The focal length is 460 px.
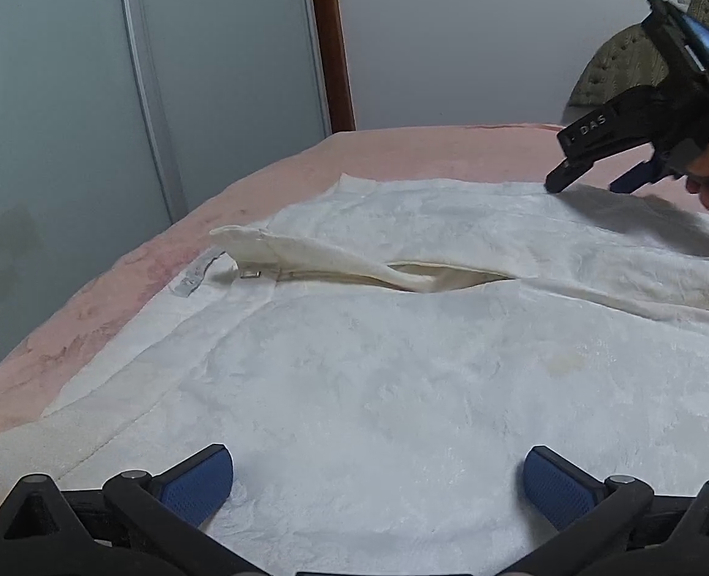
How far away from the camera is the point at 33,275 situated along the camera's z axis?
22.30 inches

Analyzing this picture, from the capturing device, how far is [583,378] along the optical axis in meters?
0.168

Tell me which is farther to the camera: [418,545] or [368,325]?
[368,325]

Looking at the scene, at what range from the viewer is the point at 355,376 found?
18.9cm

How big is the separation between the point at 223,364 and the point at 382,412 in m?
0.081

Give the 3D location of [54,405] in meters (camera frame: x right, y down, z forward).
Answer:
(-0.144, 0.049, 0.179)

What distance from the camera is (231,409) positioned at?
178mm

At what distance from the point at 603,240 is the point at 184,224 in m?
0.349

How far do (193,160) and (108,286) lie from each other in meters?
0.684

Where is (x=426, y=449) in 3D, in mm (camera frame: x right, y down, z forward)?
(25, 56, 151)

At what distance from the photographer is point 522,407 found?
0.161 meters

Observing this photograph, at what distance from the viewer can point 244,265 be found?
0.298 metres

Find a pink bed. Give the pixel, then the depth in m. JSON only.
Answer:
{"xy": [103, 302], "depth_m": 0.295}

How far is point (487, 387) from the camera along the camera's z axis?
172 mm

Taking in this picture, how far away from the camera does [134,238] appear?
0.773 meters

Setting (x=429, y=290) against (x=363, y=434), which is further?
(x=429, y=290)

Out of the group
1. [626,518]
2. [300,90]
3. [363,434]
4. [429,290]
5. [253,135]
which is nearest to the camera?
[626,518]

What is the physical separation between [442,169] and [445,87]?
3.825 ft
